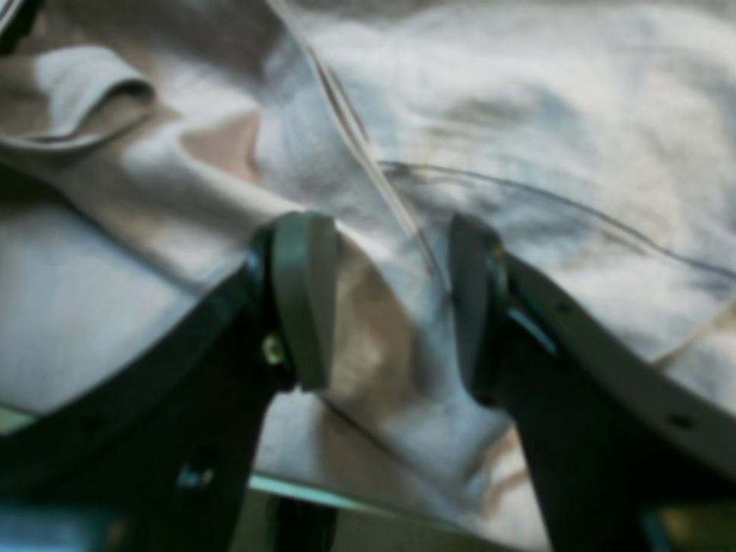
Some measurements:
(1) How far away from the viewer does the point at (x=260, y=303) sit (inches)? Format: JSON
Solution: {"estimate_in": 3.3}
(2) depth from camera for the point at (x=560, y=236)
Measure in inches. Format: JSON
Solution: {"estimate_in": 4.5}
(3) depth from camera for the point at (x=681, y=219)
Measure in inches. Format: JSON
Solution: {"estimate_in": 4.4}
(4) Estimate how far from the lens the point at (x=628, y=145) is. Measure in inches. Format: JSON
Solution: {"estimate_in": 4.5}
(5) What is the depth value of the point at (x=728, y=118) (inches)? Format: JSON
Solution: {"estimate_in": 4.4}
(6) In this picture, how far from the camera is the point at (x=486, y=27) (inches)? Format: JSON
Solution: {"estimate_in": 5.0}
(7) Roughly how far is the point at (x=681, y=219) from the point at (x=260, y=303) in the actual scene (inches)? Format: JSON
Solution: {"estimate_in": 4.5}
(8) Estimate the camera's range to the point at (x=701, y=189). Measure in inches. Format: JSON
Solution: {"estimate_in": 4.4}
